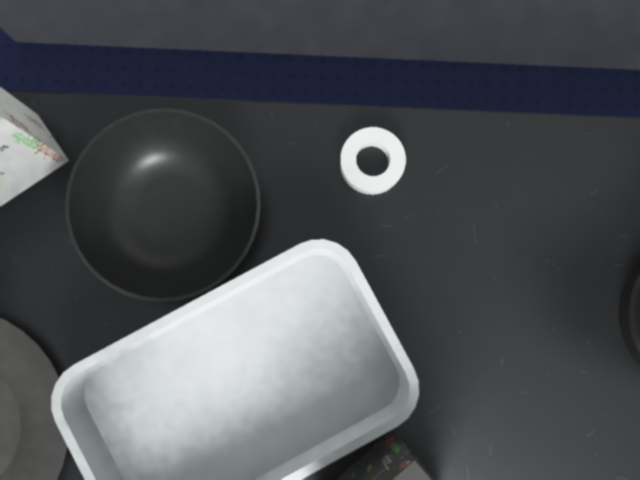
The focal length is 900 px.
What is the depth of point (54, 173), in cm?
83.7
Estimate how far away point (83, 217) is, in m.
0.797
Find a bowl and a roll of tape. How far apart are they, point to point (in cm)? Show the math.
Bowl: at (162, 205), depth ≈ 83.2 cm
Roll of tape: at (380, 142), depth ≈ 82.5 cm
Gap in the image plane ≈ 21.0 cm
Depth gap = 83.2 − 82.5 = 0.7 cm
Distance = √(gap in the image plane² + depth gap²) = √(21.0² + 0.7²) = 21.0 cm
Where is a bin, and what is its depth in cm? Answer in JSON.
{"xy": [243, 379], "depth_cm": 82.1}
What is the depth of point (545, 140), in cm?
84.7
